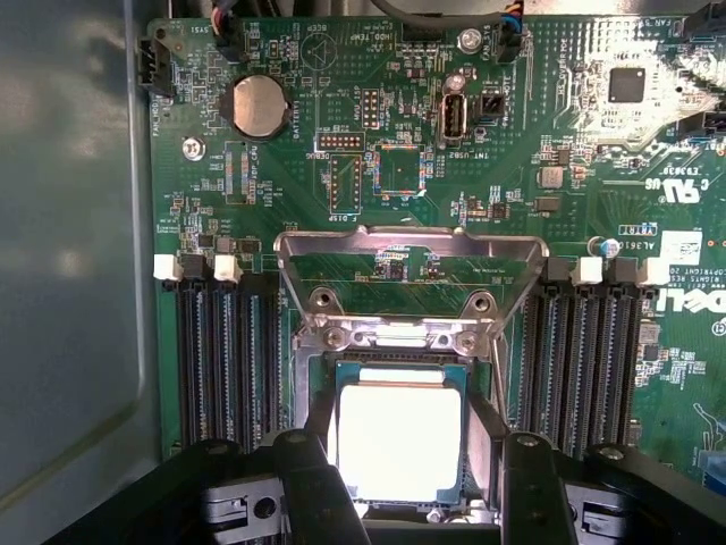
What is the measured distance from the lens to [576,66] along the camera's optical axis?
0.475 feet

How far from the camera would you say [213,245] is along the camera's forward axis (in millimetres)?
160

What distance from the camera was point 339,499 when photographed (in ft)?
0.267

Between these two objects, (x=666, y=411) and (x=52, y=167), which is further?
(x=666, y=411)

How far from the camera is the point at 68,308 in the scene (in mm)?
124

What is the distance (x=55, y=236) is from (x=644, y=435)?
200 millimetres

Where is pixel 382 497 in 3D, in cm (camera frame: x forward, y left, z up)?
(15.3, -0.7, -7.6)

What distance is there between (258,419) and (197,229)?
0.073m

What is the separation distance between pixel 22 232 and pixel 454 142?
12.5 cm

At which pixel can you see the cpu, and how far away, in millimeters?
[399, 442], 151 millimeters

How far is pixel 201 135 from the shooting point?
156 mm

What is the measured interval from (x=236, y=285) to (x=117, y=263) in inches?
1.58

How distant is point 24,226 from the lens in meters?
0.108

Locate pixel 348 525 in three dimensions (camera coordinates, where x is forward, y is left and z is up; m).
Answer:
(0.074, 0.002, -0.041)

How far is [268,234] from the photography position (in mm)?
159

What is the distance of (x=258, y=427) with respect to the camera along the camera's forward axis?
0.166m

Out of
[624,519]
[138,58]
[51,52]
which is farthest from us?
[138,58]

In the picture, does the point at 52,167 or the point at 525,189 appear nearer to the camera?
the point at 52,167

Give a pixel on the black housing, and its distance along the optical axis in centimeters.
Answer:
[195,363], 16.2 centimeters
